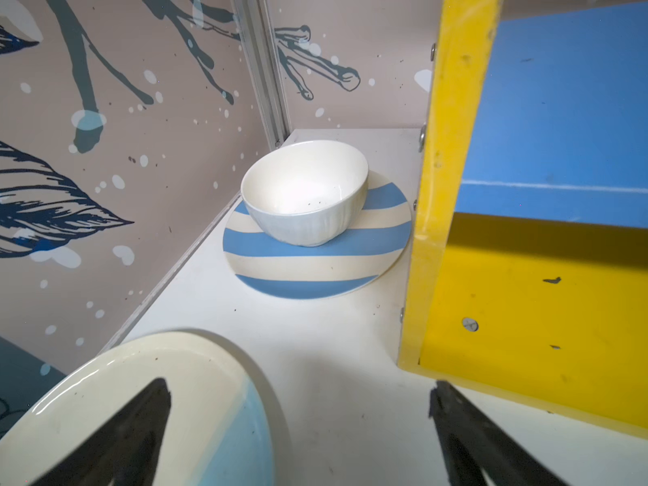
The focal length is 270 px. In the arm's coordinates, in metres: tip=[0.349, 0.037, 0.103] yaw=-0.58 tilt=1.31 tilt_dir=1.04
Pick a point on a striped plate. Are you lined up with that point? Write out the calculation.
Striped plate: pixel (318, 269)
Spot straight below the gripper: (330, 461)
Gap right in the image ≈ 0.000 m
Gap up in the image ≈ 0.134 m
Image right, in the arm's axes = (cos(yaw), sin(yaw)) = (cos(-0.58), sin(-0.58)) = (0.836, -0.548)
Image up, in the arm's axes = (-sin(yaw), cos(yaw)) = (0.548, 0.836)
Move = gap right · image right + gap up · image up = 0.000 · (0.836, -0.548) + 0.134 · (0.548, 0.836) = (0.073, 0.112) m
Goal = tip + move = (0.349, 0.037) + (0.073, 0.112) = (0.422, 0.149) m
Length of the move = √(0.073² + 0.112²) = 0.134 m
Lined up (within 0.02 m)? 0.134 ≥ 0.02, so no
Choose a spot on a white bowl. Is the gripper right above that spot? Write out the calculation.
White bowl: pixel (303, 191)
Spot straight below the gripper: (330, 461)
Gap right in the image ≈ -0.010 m
Gap up in the image ≈ 0.223 m
Image right, in the arm's axes = (cos(yaw), sin(yaw)) = (cos(-0.58), sin(-0.58)) = (0.836, -0.548)
Image up, in the arm's axes = (-sin(yaw), cos(yaw)) = (0.548, 0.836)
Move = gap right · image right + gap up · image up = -0.010 · (0.836, -0.548) + 0.223 · (0.548, 0.836) = (0.114, 0.192) m
Goal = tip + move = (0.349, 0.037) + (0.114, 0.192) = (0.463, 0.229) m
Length of the move = √(0.114² + 0.192²) = 0.223 m
Lined up (within 0.02 m)? 0.223 ≥ 0.02, so no
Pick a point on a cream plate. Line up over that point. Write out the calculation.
Cream plate: pixel (190, 385)
Spot straight below the gripper: (330, 461)
Gap right in the image ≈ -0.099 m
Gap up in the image ≈ 0.044 m
Image right, in the arm's axes = (cos(yaw), sin(yaw)) = (cos(-0.58), sin(-0.58)) = (0.836, -0.548)
Image up, in the arm's axes = (-sin(yaw), cos(yaw)) = (0.548, 0.836)
Move = gap right · image right + gap up · image up = -0.099 · (0.836, -0.548) + 0.044 · (0.548, 0.836) = (-0.059, 0.091) m
Goal = tip + move = (0.349, 0.037) + (-0.059, 0.091) = (0.290, 0.128) m
Length of the move = √((-0.059)² + 0.091²) = 0.108 m
Already lined up (within 0.02 m)? 0.108 ≥ 0.02, so no
